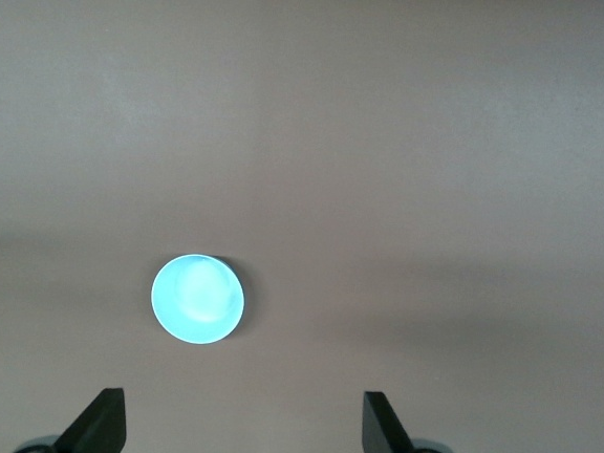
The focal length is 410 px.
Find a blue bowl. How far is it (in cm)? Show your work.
Position in the image: (197, 299)
Edges: (151, 298), (244, 298)
Span in the image = 244 − 151 = 93 px
True span ≈ 12.1 cm
Distance = focal length × true span ÷ span in the image = 410 × 12.1 ÷ 93 = 53.3 cm
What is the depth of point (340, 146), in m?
0.508
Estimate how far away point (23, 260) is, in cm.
56.2
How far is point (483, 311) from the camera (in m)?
0.541
